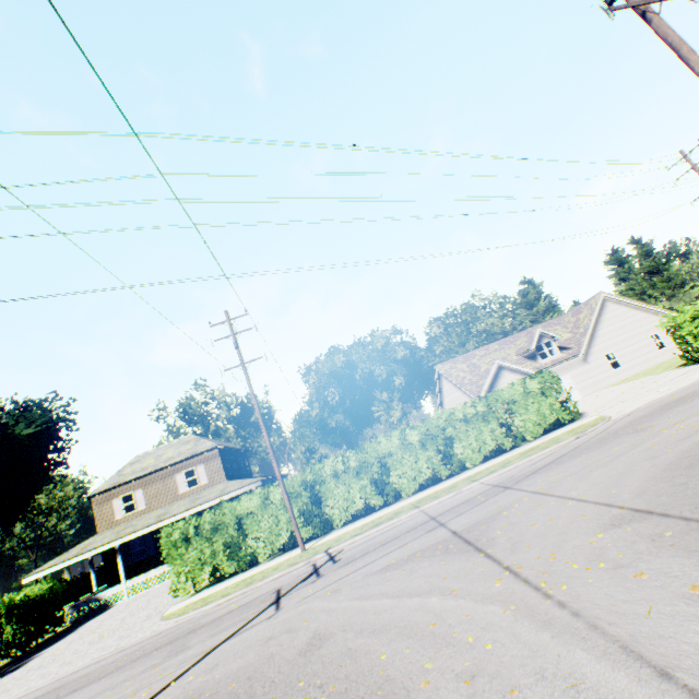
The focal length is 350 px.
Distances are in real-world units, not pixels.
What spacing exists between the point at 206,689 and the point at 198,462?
80.8 ft

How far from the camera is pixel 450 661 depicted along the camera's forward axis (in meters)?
4.66

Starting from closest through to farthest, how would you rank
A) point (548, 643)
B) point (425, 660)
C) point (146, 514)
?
point (548, 643), point (425, 660), point (146, 514)

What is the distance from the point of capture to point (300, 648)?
22.1 ft

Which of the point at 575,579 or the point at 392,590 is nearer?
the point at 575,579

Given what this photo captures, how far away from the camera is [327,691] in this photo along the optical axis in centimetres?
511

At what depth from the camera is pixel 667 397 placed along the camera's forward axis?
50.7 feet

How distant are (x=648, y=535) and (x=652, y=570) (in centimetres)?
109

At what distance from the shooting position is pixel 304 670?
594 centimetres

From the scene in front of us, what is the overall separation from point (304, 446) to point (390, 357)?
31.1 m

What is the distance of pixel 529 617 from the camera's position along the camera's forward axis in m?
4.86

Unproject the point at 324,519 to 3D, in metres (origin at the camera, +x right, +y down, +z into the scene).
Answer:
(-1.19, 8.25, 16.97)

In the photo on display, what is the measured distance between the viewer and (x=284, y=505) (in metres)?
18.5

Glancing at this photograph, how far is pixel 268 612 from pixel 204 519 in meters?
8.18

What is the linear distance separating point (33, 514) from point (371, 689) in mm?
83764

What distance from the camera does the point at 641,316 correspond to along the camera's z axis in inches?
1267

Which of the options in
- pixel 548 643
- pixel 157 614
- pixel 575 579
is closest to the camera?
pixel 548 643

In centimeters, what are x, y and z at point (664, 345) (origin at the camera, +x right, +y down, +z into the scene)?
(2837, -34, 3147)

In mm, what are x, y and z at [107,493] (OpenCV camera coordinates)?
(-19435, 11538, 28078)

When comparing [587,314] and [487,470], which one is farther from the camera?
[587,314]

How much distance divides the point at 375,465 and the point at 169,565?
10.4 m

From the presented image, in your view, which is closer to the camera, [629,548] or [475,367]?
[629,548]

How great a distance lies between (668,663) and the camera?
338 centimetres
